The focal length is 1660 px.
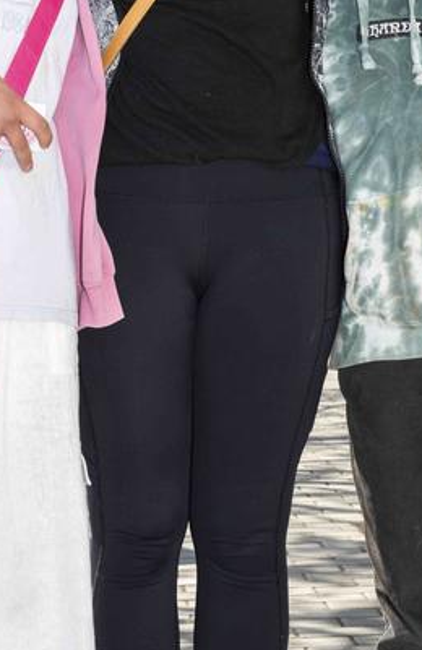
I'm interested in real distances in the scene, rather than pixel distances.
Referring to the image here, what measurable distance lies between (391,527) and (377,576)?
0.15 meters

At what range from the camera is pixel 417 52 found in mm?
3119

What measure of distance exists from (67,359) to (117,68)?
56 centimetres

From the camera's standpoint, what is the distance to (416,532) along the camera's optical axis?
322 centimetres

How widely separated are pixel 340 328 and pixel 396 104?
443mm

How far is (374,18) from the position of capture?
10.3 ft

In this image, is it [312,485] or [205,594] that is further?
[312,485]

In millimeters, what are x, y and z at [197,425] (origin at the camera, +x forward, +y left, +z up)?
(3134, 26, -189)

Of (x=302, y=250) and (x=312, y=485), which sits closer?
(x=302, y=250)

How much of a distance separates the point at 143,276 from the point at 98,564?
58 centimetres

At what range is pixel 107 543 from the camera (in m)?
3.15

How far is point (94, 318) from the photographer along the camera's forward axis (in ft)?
9.75

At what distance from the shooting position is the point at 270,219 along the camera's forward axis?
3064 millimetres

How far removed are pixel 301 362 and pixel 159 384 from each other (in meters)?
0.27

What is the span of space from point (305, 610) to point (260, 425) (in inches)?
123

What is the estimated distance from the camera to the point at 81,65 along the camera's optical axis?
295cm

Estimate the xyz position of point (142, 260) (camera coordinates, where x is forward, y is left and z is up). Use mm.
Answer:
(3046, 127, 119)

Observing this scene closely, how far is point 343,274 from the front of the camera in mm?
3208

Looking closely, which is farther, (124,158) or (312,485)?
(312,485)

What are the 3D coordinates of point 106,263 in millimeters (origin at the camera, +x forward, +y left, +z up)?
(2957, 187, 110)

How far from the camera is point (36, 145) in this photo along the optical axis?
2.90 metres
